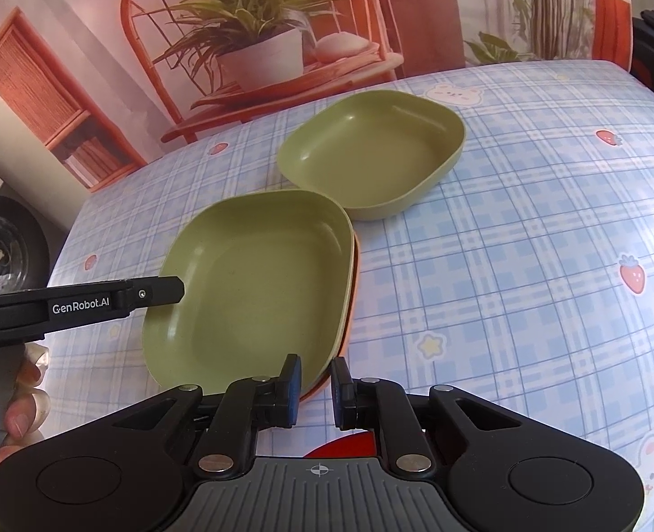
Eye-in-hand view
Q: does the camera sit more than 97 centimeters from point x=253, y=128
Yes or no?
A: No.
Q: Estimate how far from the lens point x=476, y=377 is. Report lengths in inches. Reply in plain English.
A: Seen from the camera, point x=476, y=377 lies at a depth of 6.8 inches.
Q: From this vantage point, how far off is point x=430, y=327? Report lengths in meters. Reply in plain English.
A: From the viewpoint of this photo, point x=430, y=327 is 0.199 meters away.
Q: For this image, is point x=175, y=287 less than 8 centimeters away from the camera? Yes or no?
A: No.
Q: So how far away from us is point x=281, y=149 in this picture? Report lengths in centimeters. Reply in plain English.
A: Seen from the camera, point x=281, y=149 lies at a depth of 29.2 centimeters.
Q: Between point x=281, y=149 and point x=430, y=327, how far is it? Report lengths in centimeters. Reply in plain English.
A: Point x=430, y=327 and point x=281, y=149 sit about 20.1 centimeters from each other.
